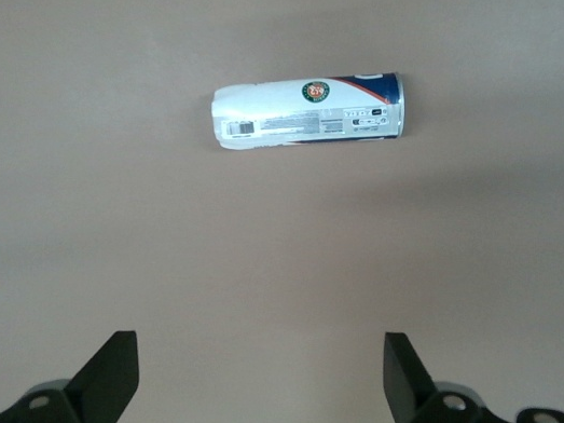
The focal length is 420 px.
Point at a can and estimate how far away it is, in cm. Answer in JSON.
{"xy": [352, 107], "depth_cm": 45.0}
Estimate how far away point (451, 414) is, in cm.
10.0
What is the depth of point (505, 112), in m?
0.51
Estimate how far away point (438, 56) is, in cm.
50.0
